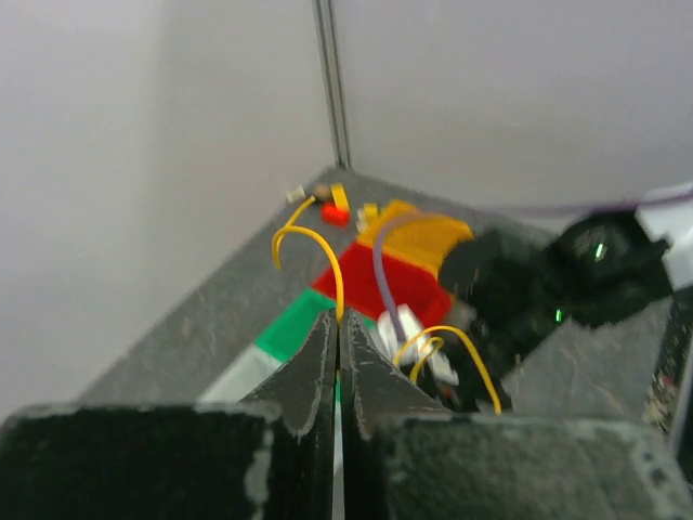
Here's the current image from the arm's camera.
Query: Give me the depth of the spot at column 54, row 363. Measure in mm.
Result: 665
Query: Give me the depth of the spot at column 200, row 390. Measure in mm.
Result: 693
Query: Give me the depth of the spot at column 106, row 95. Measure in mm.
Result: 602
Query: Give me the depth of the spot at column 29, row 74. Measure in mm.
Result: 524
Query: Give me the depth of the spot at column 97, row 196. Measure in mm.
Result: 639
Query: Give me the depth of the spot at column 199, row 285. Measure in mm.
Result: 845
